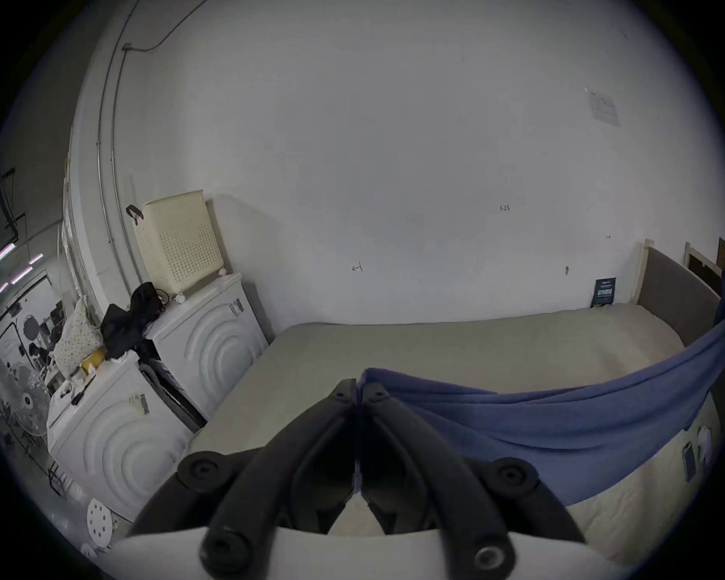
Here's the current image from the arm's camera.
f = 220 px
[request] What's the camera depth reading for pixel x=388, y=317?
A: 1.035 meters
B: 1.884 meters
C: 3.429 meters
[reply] A
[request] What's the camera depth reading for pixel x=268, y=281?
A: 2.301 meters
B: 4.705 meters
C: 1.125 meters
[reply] C
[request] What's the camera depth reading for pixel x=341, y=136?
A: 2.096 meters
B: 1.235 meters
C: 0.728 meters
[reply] C
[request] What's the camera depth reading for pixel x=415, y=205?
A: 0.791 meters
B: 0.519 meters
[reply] A
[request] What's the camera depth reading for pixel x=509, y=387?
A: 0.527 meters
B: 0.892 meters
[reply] A
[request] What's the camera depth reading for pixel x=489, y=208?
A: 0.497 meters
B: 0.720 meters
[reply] B
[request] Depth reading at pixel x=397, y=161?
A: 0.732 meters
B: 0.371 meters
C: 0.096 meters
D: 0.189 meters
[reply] A
